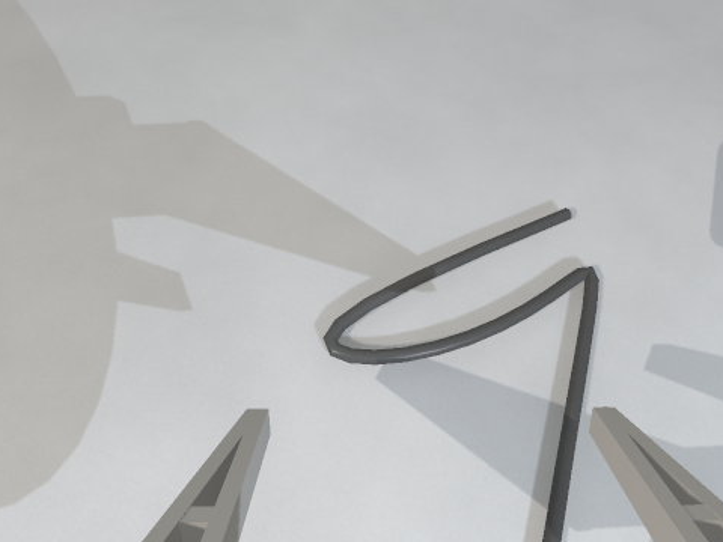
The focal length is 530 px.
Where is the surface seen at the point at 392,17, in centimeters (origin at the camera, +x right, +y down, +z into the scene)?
(1.3, -10.6, 22.2)

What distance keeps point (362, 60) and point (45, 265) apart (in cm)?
13.1

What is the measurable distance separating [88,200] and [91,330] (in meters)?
0.04

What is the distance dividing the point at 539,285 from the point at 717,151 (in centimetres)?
9.6

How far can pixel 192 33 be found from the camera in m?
0.21

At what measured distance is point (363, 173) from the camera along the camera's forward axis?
17.6 cm

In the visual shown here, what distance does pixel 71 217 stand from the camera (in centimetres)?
16.2

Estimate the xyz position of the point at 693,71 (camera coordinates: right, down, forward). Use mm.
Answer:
(135, -81, 213)

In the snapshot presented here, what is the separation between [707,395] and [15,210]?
0.669ft

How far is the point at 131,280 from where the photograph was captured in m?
0.15

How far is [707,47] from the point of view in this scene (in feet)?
0.73

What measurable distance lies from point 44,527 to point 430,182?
0.451ft

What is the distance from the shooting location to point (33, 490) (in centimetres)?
12.3

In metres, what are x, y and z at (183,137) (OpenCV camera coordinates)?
(-0.060, -0.045, 0.181)

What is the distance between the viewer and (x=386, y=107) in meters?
0.19

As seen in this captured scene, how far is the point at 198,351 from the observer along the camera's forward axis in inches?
5.57

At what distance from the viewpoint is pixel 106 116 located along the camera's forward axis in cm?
18.4
